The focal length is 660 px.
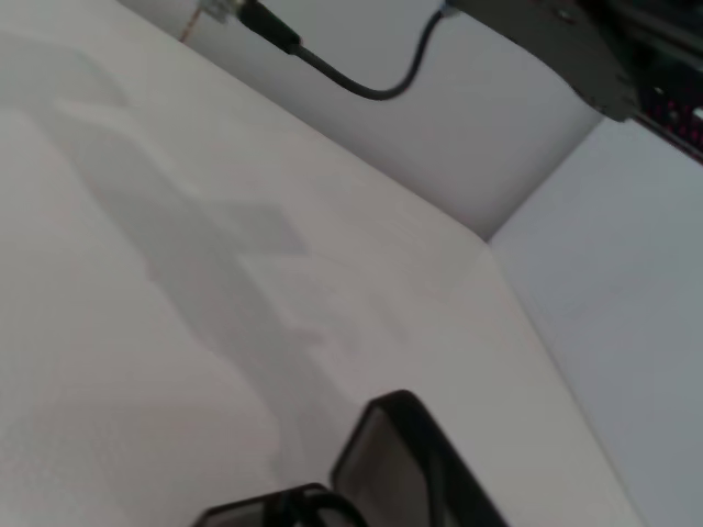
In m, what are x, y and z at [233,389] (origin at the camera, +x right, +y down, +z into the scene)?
(-0.061, 0.060, 0.326)

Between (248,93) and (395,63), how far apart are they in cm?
13.8

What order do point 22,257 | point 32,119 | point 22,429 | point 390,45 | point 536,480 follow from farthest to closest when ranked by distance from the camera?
point 390,45, point 536,480, point 32,119, point 22,257, point 22,429

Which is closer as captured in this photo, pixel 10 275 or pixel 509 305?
pixel 10 275

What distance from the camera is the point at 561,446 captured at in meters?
0.533

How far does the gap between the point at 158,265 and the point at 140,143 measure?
0.114 metres

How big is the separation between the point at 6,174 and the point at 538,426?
414 mm

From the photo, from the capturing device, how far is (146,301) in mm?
330

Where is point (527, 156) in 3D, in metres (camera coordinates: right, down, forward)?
(0.180, -0.117, 0.712)

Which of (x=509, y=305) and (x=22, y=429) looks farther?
(x=509, y=305)

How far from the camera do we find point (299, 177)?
55.2 centimetres

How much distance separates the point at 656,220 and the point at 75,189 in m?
0.501

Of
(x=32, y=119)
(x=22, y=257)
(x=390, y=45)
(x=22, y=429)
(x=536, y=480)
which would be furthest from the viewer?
(x=390, y=45)

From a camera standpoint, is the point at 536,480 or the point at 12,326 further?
the point at 536,480

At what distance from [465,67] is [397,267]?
0.709 ft

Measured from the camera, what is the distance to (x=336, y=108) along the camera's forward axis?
654 mm

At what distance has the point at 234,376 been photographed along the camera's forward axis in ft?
1.093

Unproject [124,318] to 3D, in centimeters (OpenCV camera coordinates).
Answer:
(-10.9, 2.5, 31.1)

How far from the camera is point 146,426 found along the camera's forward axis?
275 millimetres

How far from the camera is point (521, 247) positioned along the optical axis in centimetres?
73.8

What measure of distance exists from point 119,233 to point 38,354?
0.101 m

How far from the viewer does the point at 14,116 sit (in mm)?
365

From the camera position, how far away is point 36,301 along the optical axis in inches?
11.18
